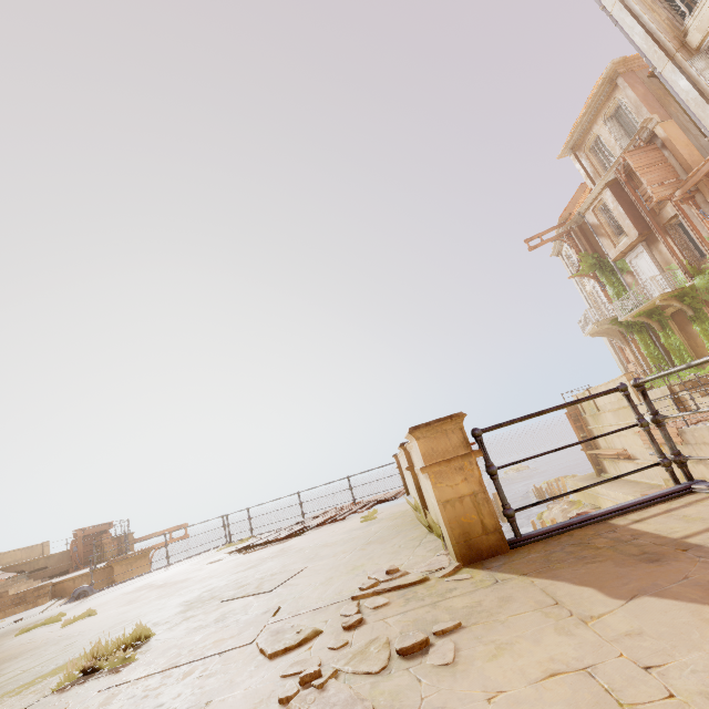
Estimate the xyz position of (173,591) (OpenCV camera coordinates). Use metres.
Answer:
(-3.21, 4.19, 6.29)

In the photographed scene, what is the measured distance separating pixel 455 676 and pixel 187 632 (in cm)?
318

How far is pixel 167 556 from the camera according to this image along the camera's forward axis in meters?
11.6

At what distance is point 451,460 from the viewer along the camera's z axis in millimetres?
3111

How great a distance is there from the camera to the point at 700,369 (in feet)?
65.2

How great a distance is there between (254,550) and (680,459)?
8.27 metres

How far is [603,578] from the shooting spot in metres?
2.01

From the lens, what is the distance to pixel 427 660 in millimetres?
1750

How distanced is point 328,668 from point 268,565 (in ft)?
14.6

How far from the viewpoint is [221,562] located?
827 cm

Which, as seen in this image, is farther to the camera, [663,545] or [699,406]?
[699,406]

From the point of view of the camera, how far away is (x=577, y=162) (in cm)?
2406

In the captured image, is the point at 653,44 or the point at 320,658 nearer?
the point at 320,658

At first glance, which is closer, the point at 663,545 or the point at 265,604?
the point at 663,545

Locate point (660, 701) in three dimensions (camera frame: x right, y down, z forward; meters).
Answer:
(0.98, 1.11, 1.13)

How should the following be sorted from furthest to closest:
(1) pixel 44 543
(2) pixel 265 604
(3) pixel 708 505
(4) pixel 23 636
(1) pixel 44 543
(4) pixel 23 636
(2) pixel 265 604
(3) pixel 708 505

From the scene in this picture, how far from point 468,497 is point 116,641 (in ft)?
12.0

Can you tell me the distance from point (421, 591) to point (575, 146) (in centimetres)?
3021

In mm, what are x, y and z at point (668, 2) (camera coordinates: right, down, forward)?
(11614, -13007, 13109)

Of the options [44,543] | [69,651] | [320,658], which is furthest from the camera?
[44,543]

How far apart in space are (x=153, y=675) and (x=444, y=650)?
7.68 feet

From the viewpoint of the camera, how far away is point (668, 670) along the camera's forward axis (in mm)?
1239

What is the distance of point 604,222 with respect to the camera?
76.4ft
